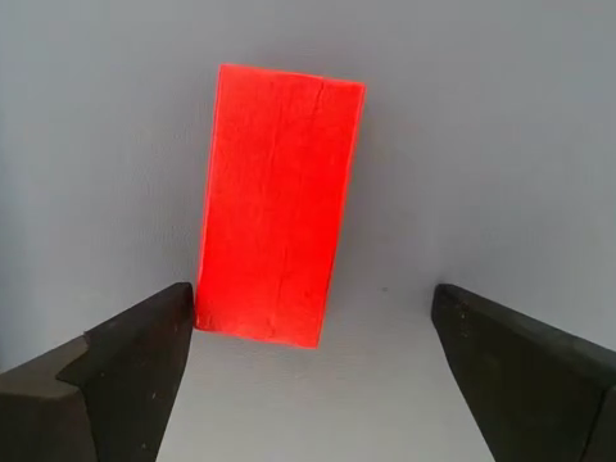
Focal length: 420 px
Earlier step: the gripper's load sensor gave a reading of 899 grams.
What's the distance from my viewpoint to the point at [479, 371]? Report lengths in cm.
9.0
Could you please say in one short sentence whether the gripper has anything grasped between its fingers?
No, the gripper's fingers are open and nothing is grasped between them.
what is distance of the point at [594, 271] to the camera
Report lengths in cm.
10.7
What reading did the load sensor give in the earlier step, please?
899 grams
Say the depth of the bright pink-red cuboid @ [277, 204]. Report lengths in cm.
8.5
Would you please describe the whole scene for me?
A bright red rectangular block lies on a plain grey surface, tilted slightly from upright in the view. Two dark gripper fingers reach in from the lower left and lower right corners. The rest of the surface looks mostly empty.
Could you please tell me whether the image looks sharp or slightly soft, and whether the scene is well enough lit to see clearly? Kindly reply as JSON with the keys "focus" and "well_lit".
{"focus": "slightly soft", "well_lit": true}
